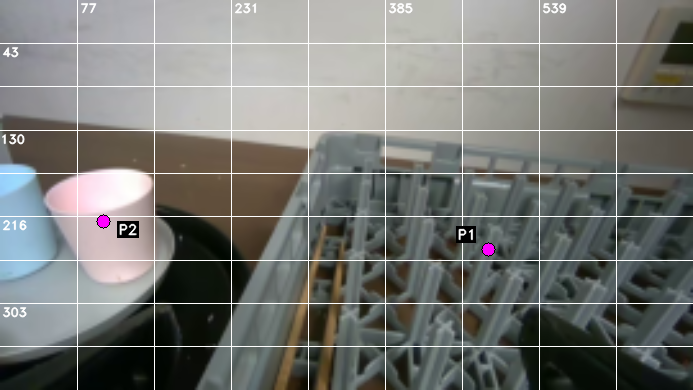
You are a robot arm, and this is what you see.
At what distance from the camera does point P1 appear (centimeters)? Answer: 29.0 cm
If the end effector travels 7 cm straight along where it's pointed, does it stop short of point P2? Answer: yes
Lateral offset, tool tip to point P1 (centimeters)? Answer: right 11.9 cm
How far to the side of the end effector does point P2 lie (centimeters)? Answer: left 18.6 cm
